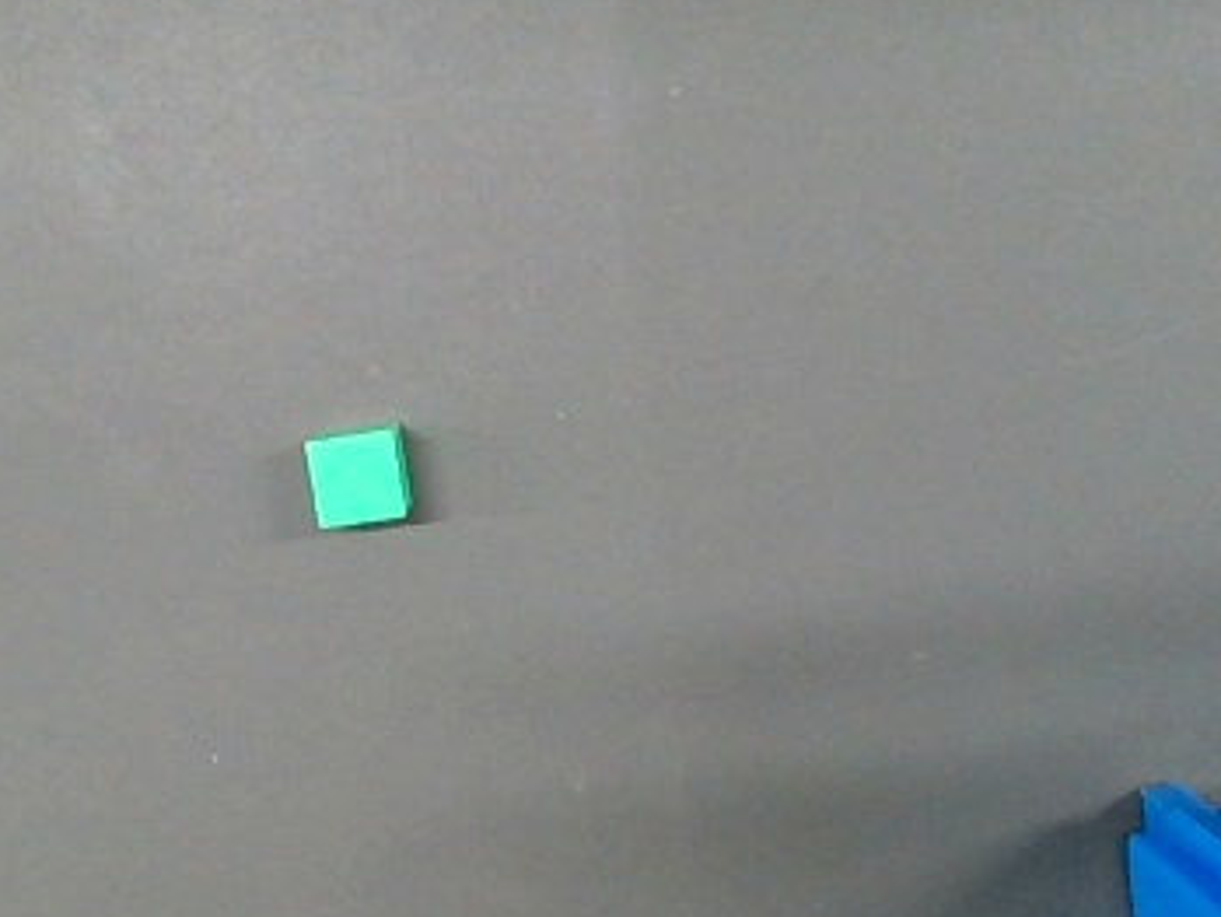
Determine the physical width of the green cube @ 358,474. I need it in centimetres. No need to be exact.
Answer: ~4 centimetres
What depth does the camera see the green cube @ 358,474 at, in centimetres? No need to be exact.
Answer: ~54 centimetres
